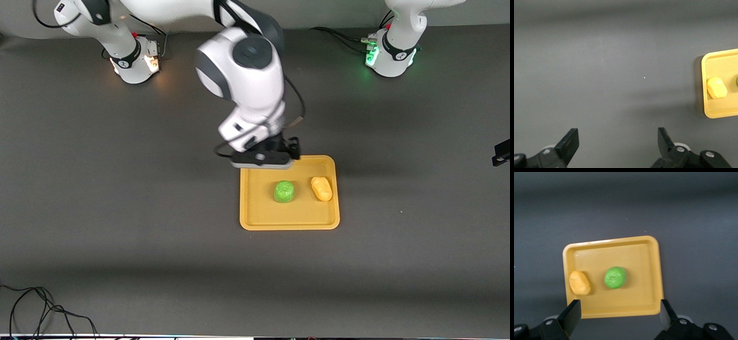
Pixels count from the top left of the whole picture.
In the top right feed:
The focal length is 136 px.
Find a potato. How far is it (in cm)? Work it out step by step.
Location: (716, 88)
Opposite edges: (711, 78), (721, 98)
Size in pixels = sqrt((721 - 711)^2 + (98 - 78)^2) = 22 px
Physical size ≈ 8.4 cm
Distance from the camera = focal length * physical size / size in pixels = 136 * 8.4 / 22 = 51.9 cm
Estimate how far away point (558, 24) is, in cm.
52.4
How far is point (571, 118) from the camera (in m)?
0.581
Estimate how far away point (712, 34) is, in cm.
52.8
